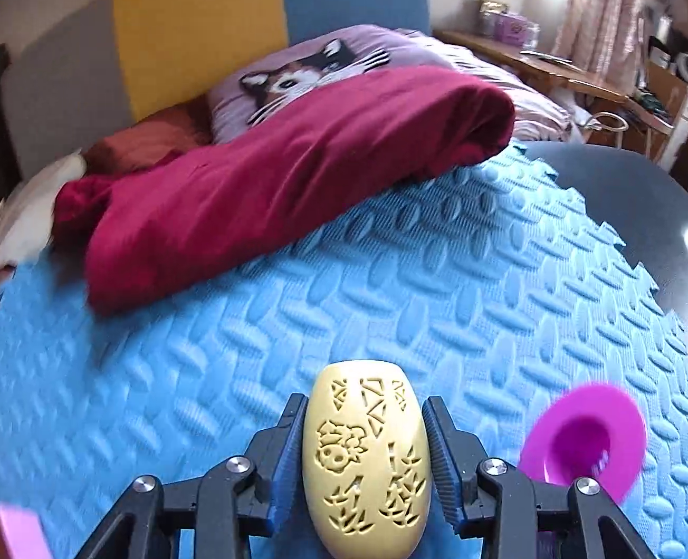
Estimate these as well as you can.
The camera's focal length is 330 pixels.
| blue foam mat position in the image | (419, 292) |
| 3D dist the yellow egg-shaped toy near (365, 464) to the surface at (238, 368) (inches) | 3.1 |
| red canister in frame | False. |
